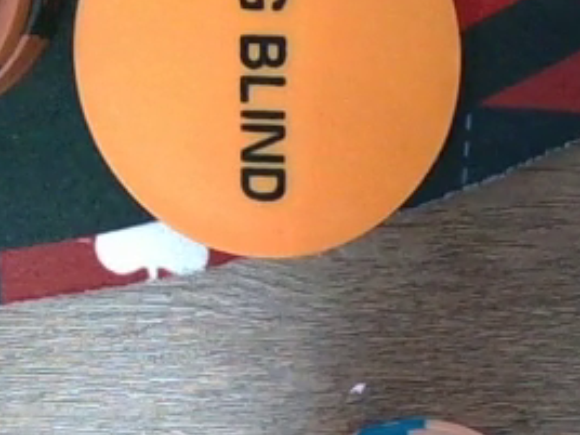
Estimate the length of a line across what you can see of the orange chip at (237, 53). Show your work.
Actual span ≈ 4.8 cm
Opposite edges: (76, 53), (459, 53)
Span in pixels = 459 - 76 = 383 px
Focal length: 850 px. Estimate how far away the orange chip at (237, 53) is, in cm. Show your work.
Distance from the camera = focal length · actual span / span in pixels = 850 · 4.8 / 383 = 10.7 cm
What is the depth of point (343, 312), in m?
0.120
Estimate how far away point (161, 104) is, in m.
0.107
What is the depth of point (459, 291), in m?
0.119
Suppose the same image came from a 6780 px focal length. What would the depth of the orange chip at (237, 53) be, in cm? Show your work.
Distance from the camera = focal length · actual span / span in pixels = 6780 · 4.8 / 383 = 85.0 cm
